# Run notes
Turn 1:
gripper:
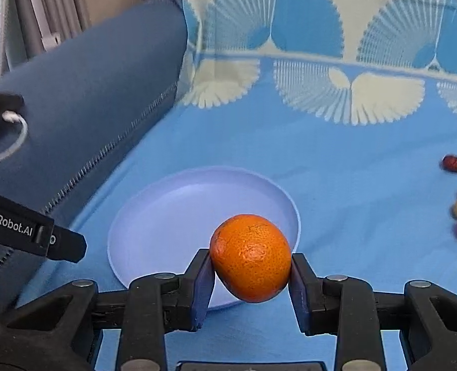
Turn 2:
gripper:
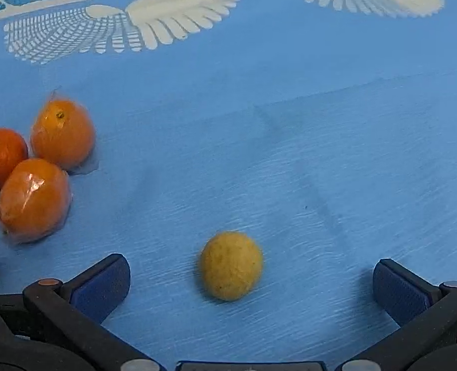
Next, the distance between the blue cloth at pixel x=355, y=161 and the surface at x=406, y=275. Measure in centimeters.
about 9.4 cm

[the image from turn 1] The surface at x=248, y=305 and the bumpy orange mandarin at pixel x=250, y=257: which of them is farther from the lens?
the surface at x=248, y=305

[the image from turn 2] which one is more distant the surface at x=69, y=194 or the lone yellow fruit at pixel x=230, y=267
the surface at x=69, y=194

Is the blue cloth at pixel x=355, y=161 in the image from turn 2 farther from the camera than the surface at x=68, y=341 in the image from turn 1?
yes

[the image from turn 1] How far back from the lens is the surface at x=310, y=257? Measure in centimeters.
about 36.4 cm

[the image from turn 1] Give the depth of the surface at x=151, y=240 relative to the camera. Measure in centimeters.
about 39.8 cm

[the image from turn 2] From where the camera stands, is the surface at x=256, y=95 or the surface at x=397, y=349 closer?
the surface at x=397, y=349

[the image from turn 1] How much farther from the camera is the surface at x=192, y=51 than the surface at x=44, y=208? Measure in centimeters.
about 28.6 cm

